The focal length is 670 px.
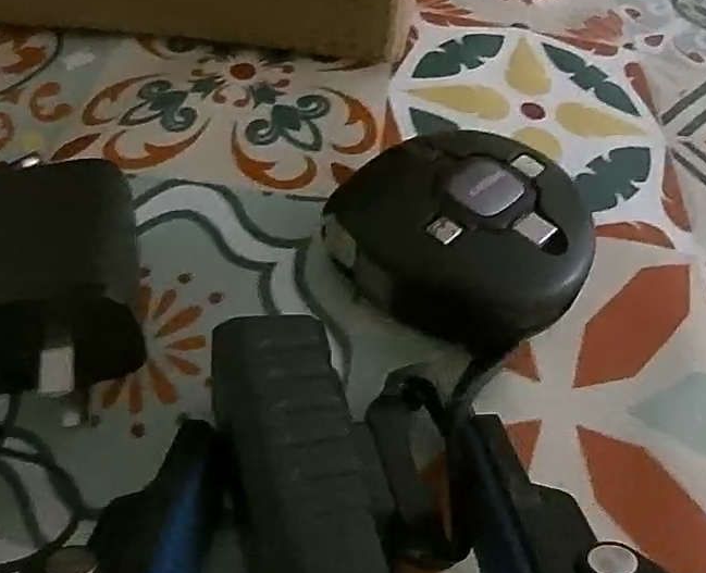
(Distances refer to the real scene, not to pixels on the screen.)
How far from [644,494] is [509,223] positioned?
0.07m

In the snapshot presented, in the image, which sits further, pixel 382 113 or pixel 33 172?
pixel 382 113

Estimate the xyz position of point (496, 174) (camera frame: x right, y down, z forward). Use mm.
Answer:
(31, -24, 142)

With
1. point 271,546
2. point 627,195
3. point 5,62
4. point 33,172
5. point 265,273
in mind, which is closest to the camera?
point 271,546

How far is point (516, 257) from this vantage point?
13.1 centimetres

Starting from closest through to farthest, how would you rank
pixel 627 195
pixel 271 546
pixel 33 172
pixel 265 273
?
pixel 271 546
pixel 33 172
pixel 265 273
pixel 627 195

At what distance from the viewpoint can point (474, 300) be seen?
0.430ft

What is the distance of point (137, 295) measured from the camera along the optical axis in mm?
126

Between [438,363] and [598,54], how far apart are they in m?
0.15

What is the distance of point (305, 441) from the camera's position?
0.348ft

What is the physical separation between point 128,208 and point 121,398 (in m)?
0.04

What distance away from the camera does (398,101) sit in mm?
197

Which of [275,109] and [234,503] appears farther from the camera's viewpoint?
[275,109]

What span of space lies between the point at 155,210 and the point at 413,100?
0.09 meters

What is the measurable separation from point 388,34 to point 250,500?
0.465ft

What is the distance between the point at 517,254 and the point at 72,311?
0.09 m

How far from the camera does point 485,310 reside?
0.432ft

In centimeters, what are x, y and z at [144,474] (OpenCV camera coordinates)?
(-4.1, 3.8, 12.5)

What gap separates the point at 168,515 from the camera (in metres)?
0.09

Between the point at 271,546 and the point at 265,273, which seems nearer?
the point at 271,546

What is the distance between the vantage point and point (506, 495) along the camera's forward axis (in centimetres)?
9.5

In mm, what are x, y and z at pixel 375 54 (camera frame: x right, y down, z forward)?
(7, -70, 195)

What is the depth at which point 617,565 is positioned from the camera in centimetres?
7.6
